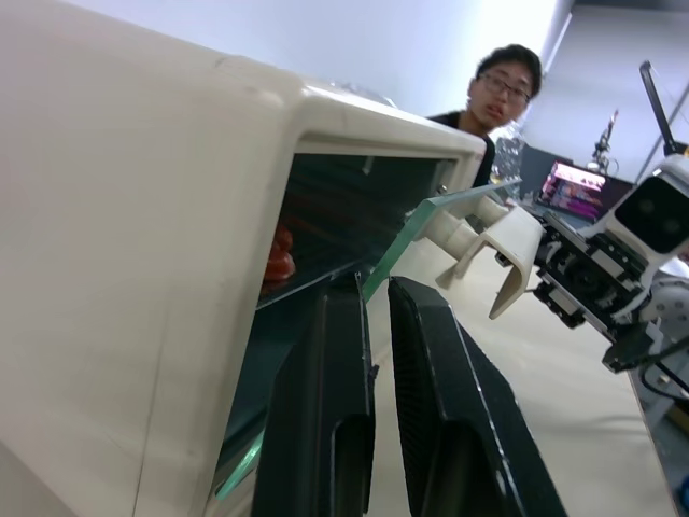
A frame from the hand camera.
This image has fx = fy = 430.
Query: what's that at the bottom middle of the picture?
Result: it's a pair of black gripper fingers.
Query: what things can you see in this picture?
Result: there's a white box-like cabinet with a glass panel, black gripper fingers, a robot arm, a person with glasses, a screen and a pale tabletop.
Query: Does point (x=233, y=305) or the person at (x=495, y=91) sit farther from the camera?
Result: person at (x=495, y=91)
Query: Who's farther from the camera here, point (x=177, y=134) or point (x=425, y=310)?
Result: point (x=177, y=134)
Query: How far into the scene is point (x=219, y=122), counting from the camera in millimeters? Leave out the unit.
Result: 92
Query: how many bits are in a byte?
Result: eight bits
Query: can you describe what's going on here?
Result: a black gripper is right by the open edge of a glass panel on a white box-like cabinet, which has something reddish inside. another robot arm sits on the right, and someone wearing glasses is looking on from behind the cabinet. a lit screen is in the background.
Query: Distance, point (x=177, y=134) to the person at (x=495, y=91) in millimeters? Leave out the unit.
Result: 1039
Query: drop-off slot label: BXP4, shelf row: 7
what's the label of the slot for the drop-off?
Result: the drop-off slot label is BXP4.
